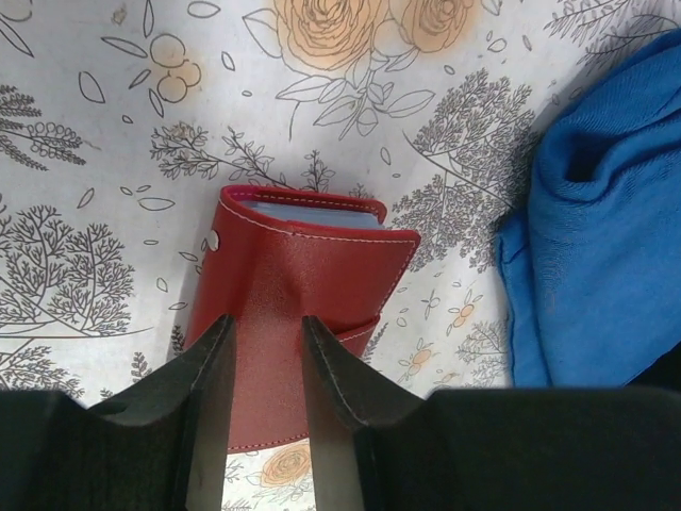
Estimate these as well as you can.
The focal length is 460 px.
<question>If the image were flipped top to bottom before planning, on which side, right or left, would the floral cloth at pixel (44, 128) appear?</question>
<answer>Left.</answer>
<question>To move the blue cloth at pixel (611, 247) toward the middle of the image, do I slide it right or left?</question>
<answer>Left.</answer>
